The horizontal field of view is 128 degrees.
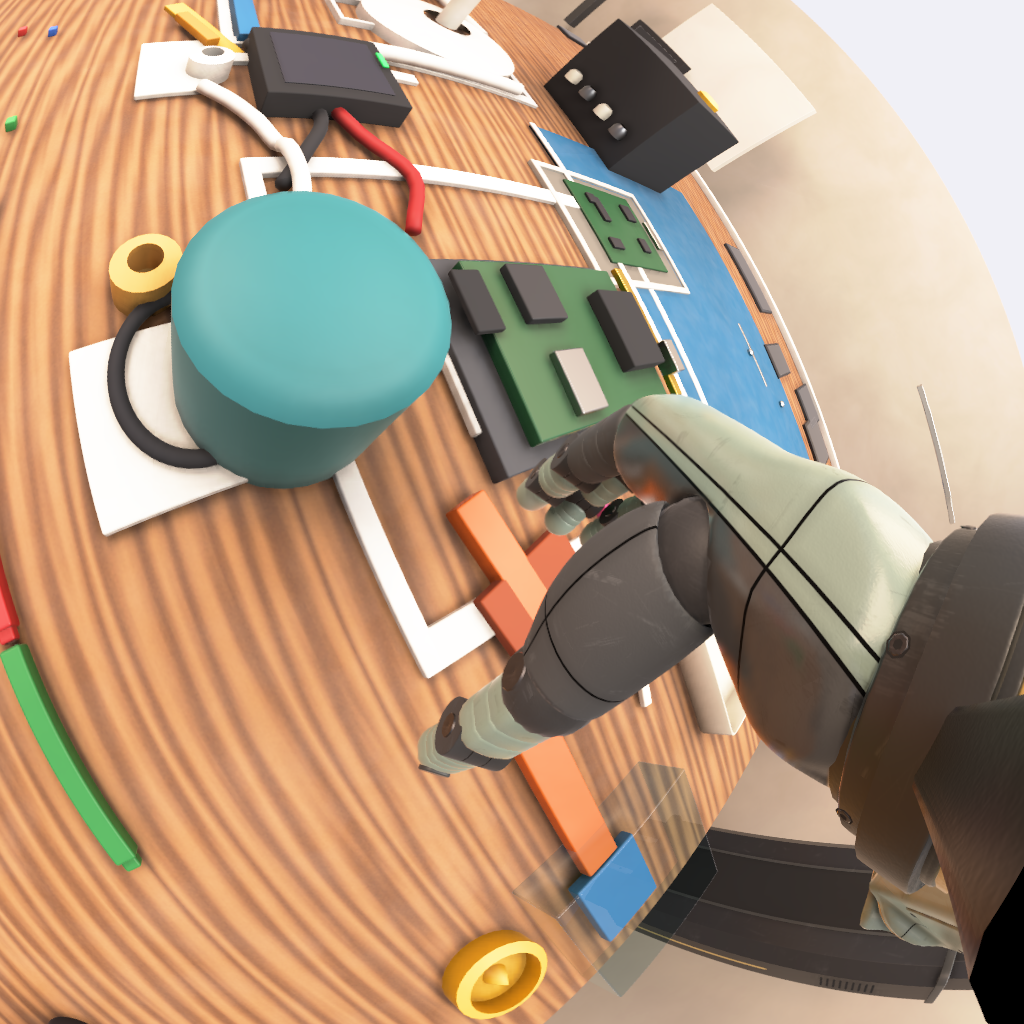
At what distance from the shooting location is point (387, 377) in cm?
19.6

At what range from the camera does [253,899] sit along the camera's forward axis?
0.177 meters

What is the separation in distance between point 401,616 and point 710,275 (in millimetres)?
936

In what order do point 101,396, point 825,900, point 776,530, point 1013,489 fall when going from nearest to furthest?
point 776,530, point 101,396, point 825,900, point 1013,489

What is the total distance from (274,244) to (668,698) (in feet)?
1.655

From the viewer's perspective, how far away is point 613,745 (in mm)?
378

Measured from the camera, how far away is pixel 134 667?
18.1cm

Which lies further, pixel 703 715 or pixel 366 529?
pixel 703 715

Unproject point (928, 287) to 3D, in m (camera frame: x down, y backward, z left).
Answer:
(-0.797, -1.005, -1.479)

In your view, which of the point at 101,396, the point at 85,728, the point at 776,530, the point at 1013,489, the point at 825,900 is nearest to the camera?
the point at 776,530

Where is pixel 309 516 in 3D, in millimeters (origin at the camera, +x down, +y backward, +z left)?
(3, -267, 126)

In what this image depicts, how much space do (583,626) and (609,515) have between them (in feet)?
0.489

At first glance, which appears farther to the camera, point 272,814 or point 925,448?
point 925,448

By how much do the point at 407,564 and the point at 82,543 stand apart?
0.211 metres

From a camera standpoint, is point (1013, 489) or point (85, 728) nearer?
point (85, 728)

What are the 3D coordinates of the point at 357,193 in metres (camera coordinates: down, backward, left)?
(-0.295, -0.337, 0.143)

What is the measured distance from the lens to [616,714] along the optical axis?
38.9cm

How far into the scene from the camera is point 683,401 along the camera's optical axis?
12.7cm

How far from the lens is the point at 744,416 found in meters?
0.721

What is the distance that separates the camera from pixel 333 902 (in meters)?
0.205

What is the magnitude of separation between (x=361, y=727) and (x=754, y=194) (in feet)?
6.728

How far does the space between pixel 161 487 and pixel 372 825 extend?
24.4cm

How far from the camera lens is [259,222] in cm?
16.7
